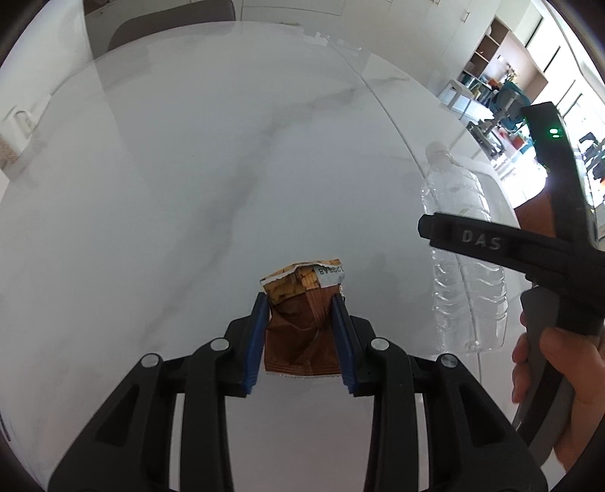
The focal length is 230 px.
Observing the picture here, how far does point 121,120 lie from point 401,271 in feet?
1.237

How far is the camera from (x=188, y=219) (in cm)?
17.5

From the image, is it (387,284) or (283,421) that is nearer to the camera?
(283,421)

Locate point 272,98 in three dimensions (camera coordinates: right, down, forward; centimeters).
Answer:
(-3.3, -19.2, 25.8)

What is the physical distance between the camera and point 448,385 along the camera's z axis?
0.167 ft

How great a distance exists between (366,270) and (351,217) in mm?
49

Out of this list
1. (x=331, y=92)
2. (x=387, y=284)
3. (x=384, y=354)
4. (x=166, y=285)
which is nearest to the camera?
(x=384, y=354)

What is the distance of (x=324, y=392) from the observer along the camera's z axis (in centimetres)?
14.1

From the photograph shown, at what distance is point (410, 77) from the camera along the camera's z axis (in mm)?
402

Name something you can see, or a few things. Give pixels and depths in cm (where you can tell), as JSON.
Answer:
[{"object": "white marble bench", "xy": [188, 189], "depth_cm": 18.6}, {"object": "brown snack wrapper", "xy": [300, 325], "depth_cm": 11.0}, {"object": "bottle", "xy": [463, 260]}]

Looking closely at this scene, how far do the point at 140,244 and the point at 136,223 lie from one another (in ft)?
0.073

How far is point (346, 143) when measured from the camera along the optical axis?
241 millimetres

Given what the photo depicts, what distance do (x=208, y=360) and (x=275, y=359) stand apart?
0.051m

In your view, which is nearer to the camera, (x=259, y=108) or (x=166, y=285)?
(x=166, y=285)

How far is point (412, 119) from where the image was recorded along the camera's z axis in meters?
0.301

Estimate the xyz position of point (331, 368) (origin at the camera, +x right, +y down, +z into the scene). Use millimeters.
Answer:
(17, 62, 107)

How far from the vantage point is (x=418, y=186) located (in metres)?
0.235

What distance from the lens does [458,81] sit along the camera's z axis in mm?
1657
